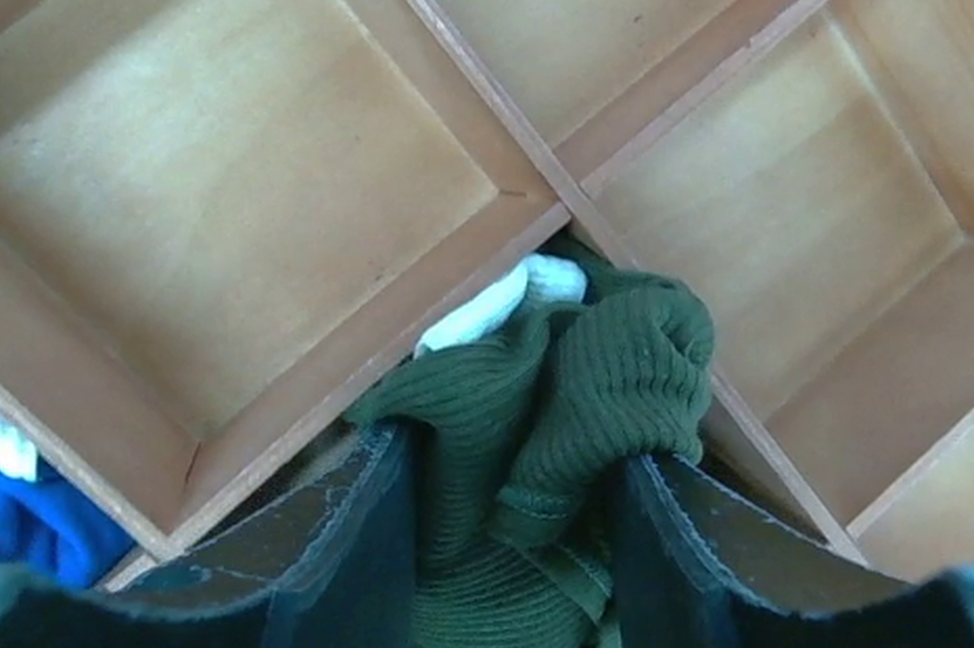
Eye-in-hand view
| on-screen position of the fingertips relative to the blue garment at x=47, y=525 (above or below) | above |
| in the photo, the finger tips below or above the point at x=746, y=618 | above |
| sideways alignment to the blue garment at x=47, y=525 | 7 centimetres to the left |
